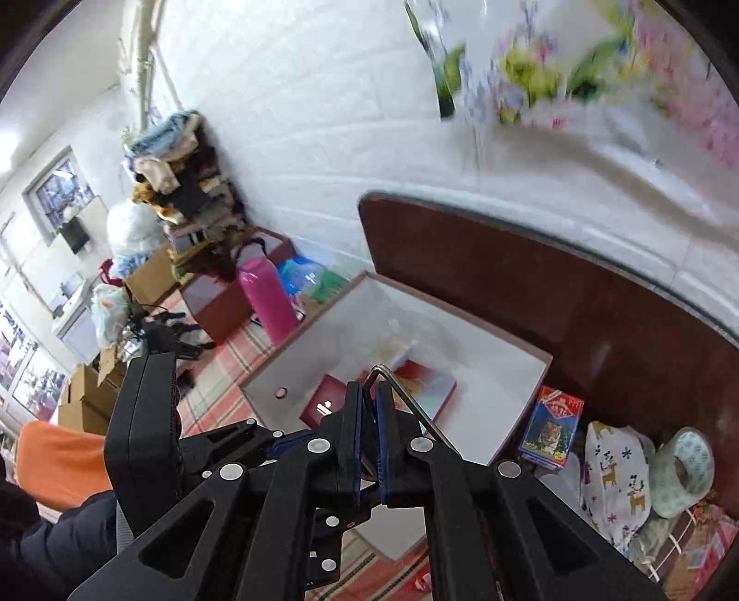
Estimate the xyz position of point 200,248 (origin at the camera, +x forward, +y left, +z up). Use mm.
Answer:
(649, 438, 166)

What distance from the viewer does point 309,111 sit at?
301 mm

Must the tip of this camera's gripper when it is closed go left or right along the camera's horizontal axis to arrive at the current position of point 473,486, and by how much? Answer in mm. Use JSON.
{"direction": "right", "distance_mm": 27}

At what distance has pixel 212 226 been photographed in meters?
0.644

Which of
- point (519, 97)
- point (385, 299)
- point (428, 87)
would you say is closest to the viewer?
point (519, 97)

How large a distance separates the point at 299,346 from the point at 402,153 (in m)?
0.287

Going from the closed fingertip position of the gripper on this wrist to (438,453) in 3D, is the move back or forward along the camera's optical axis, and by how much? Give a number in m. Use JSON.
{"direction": "back", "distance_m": 0.057}

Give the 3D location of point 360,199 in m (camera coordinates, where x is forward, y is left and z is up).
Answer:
(0.349, 0.008, 0.144)

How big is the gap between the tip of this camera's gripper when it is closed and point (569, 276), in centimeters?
19.7

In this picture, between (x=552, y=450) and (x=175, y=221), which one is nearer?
(x=552, y=450)

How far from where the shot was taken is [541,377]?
0.247m

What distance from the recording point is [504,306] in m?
0.281

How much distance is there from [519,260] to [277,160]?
16.54 inches

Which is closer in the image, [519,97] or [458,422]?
[519,97]

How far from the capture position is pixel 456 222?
26.0 cm

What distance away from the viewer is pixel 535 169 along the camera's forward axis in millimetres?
179

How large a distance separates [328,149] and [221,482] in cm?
38.1

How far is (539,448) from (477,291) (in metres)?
0.185

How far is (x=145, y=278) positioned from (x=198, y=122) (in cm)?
69.9

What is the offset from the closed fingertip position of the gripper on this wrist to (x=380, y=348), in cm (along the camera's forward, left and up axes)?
(32.4, -2.1, -2.2)

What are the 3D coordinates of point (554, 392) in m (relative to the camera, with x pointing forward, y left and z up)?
(0.266, -0.214, -0.092)

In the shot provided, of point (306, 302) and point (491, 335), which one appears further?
point (306, 302)

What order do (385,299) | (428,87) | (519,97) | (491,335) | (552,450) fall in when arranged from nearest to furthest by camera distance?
(519,97) → (428,87) → (552,450) → (491,335) → (385,299)

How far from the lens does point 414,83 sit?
0.193 meters

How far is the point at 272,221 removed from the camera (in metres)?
0.635

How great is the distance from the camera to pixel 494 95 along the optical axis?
0.456 ft

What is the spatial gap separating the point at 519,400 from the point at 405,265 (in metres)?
0.240
